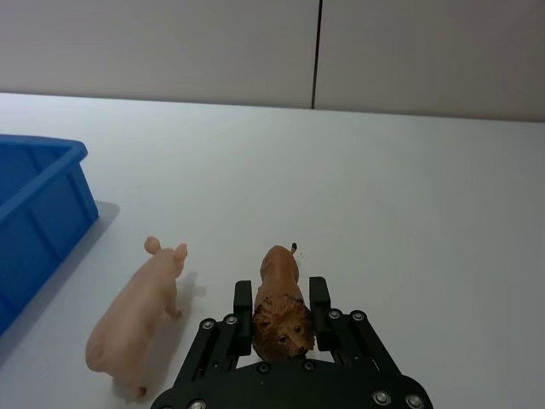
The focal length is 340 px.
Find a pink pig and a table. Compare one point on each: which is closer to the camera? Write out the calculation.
Pink pig: pixel (137, 320), depth ≈ 17.5 cm
Table: pixel (410, 187), depth ≈ 34.8 cm
Compare the depths: 17.5 < 34.8
Closer: pink pig
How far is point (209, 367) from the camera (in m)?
0.119
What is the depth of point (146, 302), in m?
0.186
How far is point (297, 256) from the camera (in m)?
0.273
